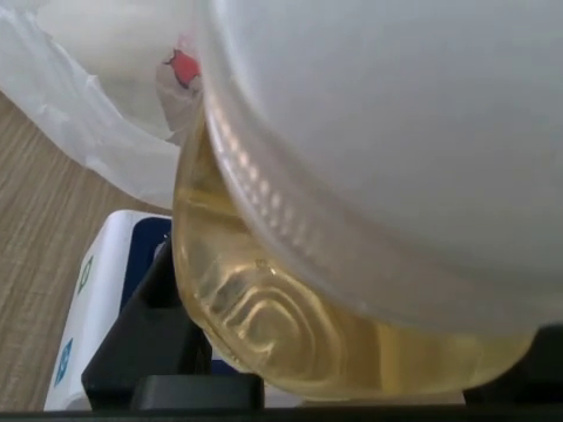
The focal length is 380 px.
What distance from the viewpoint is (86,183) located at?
25.9 centimetres

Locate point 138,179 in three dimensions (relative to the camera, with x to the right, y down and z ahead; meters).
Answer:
(-0.092, -0.020, 0.249)

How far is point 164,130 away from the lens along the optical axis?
0.331 meters

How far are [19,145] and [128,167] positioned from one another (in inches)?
2.92

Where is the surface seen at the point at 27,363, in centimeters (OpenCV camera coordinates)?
(-12.3, 7.4, 18.5)

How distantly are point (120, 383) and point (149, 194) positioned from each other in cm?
20.1

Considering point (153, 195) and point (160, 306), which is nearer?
point (160, 306)

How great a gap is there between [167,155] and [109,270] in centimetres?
7.5

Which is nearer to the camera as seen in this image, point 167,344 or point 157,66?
point 167,344

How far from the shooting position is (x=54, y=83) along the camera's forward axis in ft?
0.762

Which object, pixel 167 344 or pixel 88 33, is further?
pixel 88 33

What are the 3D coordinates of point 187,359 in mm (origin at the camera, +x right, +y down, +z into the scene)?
(-18, 29, 74)

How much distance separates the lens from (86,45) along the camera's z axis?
0.965ft

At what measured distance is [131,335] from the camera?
76 mm

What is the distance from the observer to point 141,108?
0.329 metres

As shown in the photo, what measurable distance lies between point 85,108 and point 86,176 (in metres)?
0.054

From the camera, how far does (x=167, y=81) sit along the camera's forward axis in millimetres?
368

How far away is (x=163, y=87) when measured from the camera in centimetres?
36.1

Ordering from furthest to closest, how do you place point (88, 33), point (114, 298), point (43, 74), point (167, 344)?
point (88, 33)
point (43, 74)
point (114, 298)
point (167, 344)

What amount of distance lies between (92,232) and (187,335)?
7.74 inches

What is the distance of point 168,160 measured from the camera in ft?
0.753

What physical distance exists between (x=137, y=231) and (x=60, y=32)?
7.04 inches

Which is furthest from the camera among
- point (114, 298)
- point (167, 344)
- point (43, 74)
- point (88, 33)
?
point (88, 33)
